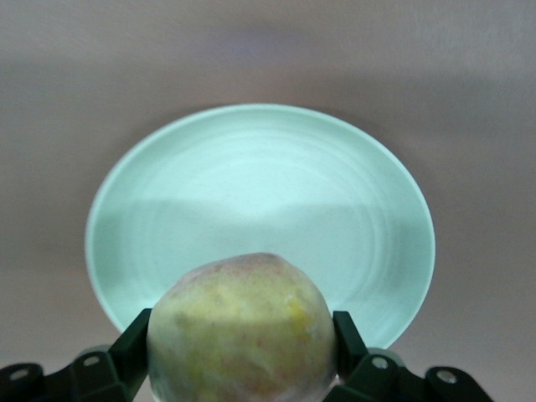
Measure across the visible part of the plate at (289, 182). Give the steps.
Physical size ~ 21.4 cm
Edges: (90, 210), (433, 232)
Apparent size = sqrt((433 - 90)**2 + (232 - 210)**2) = 344 px
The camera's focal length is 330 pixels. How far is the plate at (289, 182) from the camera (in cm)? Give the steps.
Depth = focal length * physical size / apparent size = 330 * 21.4 / 344 = 20.5 cm
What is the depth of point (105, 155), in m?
0.206
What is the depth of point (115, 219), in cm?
20.8
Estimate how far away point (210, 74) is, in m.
0.187
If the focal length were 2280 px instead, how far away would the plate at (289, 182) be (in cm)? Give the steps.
Depth = focal length * physical size / apparent size = 2280 * 21.4 / 344 = 141.8 cm
